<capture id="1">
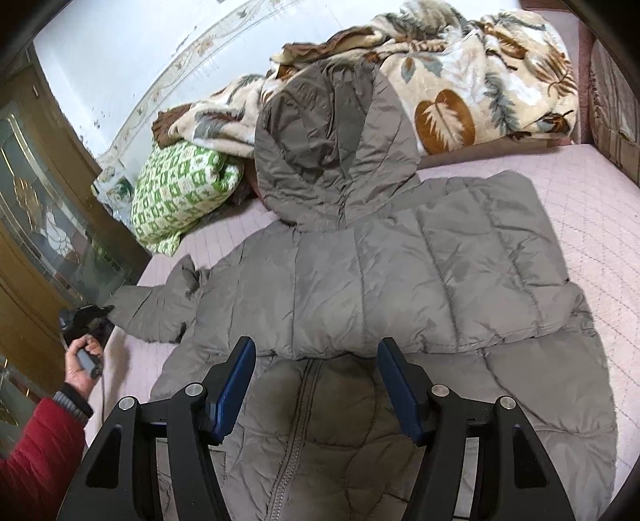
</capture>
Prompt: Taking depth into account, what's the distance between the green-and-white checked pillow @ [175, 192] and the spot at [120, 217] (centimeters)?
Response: 65.6

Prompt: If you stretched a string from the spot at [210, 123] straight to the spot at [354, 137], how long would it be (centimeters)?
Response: 32.1

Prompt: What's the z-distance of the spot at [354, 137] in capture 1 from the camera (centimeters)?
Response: 36.8

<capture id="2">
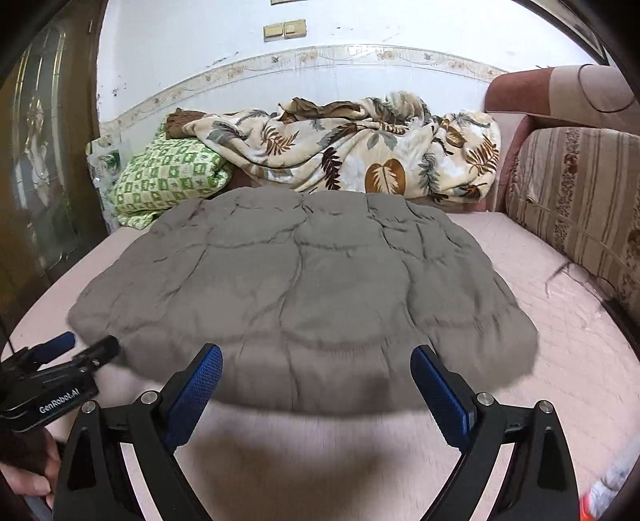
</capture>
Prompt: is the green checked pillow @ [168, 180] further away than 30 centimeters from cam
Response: yes

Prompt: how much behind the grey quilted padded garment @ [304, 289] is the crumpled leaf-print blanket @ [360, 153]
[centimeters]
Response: 41.7

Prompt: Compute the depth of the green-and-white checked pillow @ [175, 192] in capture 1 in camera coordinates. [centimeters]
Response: 51.0

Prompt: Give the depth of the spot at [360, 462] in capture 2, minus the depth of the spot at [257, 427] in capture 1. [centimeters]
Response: -4.7

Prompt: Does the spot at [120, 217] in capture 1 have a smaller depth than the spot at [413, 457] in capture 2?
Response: no

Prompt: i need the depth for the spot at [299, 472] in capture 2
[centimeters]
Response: 13.8

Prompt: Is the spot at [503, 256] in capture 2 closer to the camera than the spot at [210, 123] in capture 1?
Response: yes

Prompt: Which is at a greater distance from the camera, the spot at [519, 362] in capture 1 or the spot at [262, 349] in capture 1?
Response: spot at [262, 349] in capture 1

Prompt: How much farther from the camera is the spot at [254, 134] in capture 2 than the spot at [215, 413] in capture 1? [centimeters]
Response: 56.4

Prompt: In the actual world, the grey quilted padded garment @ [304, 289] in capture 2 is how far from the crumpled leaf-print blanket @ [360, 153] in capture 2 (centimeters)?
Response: 55.7

